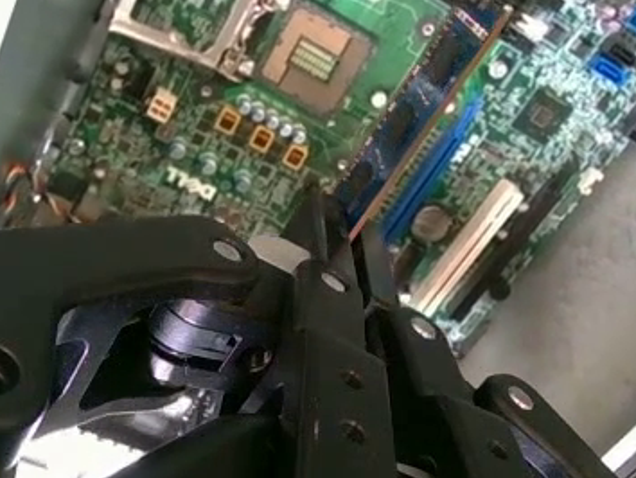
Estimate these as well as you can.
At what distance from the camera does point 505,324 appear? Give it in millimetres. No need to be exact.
391 millimetres
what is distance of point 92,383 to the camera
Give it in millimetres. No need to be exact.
101 millimetres
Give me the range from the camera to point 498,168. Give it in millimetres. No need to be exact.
361 millimetres
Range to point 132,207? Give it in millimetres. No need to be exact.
363 millimetres
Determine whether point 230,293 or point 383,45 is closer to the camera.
point 230,293
